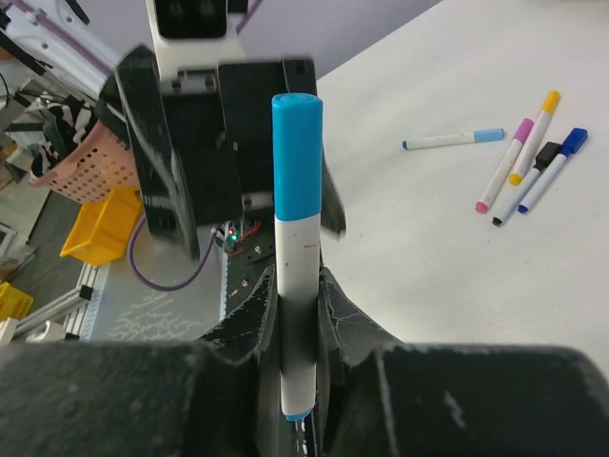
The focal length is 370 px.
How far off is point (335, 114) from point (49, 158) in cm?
66.3

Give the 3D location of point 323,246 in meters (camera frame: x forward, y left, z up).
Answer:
(0.517, -0.026, -0.023)

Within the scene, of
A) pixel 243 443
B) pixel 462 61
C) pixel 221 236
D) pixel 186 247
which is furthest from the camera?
pixel 221 236

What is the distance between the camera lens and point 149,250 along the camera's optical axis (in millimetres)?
743

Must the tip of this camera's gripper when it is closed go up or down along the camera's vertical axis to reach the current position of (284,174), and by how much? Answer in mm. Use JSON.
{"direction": "up", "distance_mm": 30}

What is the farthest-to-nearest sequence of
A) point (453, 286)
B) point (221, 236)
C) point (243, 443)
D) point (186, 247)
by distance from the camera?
1. point (221, 236)
2. point (453, 286)
3. point (186, 247)
4. point (243, 443)

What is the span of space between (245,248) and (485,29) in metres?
0.476

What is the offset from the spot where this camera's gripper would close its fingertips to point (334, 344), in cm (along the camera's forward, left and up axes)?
(-7.5, -0.8, -0.6)

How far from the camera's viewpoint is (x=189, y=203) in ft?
0.577

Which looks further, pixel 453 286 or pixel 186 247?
pixel 453 286

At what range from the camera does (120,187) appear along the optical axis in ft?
2.882

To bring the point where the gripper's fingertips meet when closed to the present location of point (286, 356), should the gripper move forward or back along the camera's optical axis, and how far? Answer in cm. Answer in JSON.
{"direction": "back", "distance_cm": 3.1}

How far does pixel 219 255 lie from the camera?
60.8cm

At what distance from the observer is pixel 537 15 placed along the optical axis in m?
0.488

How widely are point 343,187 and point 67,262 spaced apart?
3.213 metres

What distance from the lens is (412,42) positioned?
61.1 cm

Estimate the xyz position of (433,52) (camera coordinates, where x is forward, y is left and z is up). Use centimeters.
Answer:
(56.9, -19.9, 27.3)

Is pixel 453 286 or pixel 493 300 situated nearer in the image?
pixel 493 300

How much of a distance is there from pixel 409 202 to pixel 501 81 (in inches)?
7.79

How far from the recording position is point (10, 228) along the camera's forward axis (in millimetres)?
4017

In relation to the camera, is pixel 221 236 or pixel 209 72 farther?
pixel 221 236

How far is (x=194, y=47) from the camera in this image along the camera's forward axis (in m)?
0.225

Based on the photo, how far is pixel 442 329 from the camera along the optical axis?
0.359 meters

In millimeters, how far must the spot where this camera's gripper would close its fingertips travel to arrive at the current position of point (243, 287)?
398

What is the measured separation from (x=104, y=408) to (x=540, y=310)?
369 millimetres

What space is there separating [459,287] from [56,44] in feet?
1.491

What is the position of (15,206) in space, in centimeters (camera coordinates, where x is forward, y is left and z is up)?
(419.1, 329.2, 26.9)
